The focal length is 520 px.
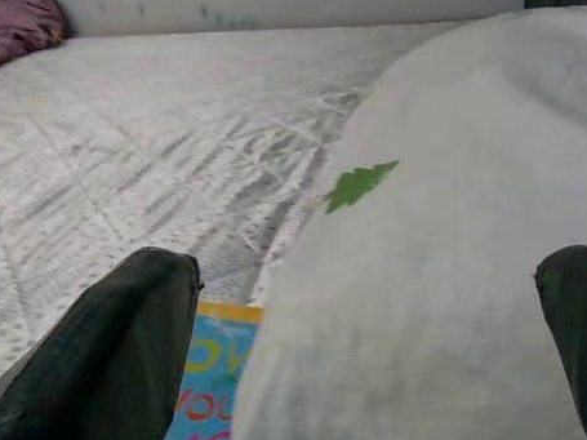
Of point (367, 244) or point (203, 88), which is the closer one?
point (367, 244)

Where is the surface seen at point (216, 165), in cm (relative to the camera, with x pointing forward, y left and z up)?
(67.0, 9.6, 6.8)

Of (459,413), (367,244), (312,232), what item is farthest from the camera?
(312,232)

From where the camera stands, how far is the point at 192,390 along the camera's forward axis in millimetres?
350

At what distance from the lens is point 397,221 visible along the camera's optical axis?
0.787ft

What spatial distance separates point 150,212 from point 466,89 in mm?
382

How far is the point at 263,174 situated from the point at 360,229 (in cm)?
39.2

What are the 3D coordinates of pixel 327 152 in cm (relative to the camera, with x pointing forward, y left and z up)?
(67.4, -4.4, 8.6)

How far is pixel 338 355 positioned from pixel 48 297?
1.124 ft

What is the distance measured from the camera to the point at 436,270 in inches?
8.04

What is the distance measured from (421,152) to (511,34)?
17.0 cm

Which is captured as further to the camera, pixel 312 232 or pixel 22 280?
pixel 22 280

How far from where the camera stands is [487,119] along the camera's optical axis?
26.3 cm

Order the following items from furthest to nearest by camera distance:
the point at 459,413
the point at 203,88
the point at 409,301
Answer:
the point at 203,88 > the point at 409,301 > the point at 459,413

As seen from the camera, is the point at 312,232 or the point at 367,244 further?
the point at 312,232

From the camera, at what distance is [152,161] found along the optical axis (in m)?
0.702

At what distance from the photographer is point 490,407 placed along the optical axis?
17.0cm

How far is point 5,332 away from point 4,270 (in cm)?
10.0

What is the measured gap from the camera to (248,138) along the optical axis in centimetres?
74.2

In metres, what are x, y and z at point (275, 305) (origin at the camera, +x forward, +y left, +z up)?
(0.250, 0.008, -0.040)

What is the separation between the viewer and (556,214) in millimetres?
191

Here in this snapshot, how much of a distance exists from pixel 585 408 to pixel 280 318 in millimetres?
163

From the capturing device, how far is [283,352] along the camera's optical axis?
0.723 ft
